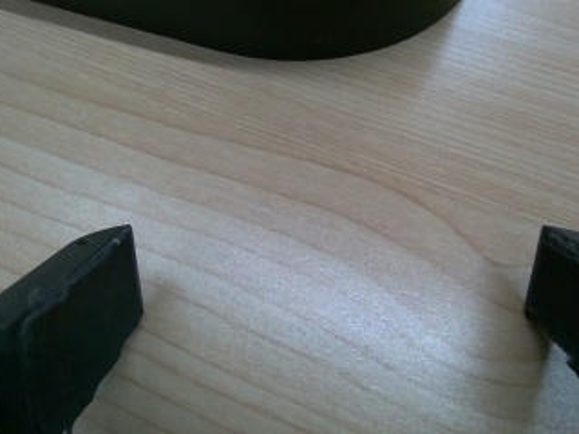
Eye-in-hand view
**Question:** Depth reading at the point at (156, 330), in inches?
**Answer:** ~3.8 in

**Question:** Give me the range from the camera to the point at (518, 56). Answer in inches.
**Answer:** ~5.2 in

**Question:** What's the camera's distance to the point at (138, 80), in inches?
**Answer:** ~5.2 in

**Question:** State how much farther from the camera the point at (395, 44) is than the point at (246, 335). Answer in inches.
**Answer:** ~1.7 in

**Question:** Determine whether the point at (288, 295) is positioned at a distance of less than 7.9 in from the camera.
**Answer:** yes

